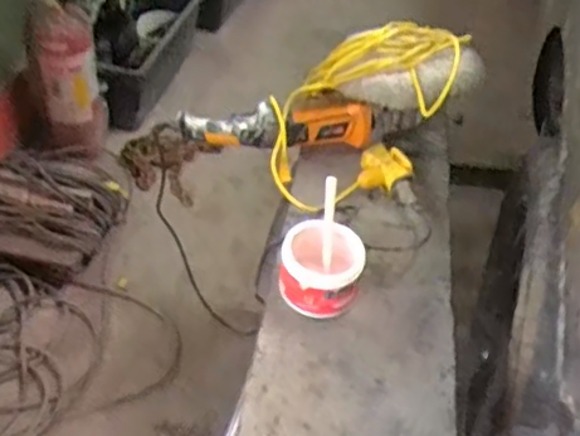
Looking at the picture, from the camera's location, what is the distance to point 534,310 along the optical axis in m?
0.965

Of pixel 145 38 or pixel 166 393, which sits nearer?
pixel 166 393

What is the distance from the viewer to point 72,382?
1544 millimetres

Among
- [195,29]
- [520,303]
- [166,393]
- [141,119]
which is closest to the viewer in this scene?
[520,303]

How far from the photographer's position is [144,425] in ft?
4.856

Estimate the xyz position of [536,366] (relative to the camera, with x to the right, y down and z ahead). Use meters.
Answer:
(0.327, 0.196, 0.944)

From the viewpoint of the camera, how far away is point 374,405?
858 millimetres

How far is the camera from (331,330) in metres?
0.928

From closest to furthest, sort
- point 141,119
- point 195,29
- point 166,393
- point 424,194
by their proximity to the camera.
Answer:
point 424,194
point 166,393
point 141,119
point 195,29

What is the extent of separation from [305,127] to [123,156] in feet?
3.404

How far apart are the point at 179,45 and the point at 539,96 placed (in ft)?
5.167

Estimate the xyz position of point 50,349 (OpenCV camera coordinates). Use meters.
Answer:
(-0.507, 0.279, 1.561)

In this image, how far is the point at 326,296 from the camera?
91.7 cm

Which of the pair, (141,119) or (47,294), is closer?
(47,294)

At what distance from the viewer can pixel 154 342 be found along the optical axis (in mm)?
1630

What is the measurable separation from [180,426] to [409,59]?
0.859 metres

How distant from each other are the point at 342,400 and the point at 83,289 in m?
0.991

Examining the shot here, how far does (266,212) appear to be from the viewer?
199.9 cm

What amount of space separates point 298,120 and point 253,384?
46.9cm

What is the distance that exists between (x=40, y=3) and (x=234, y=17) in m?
1.128

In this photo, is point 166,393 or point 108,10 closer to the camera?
point 166,393

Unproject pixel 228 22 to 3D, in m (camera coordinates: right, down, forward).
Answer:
(-0.241, -0.769, 2.854)

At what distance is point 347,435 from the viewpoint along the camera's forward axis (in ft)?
2.704
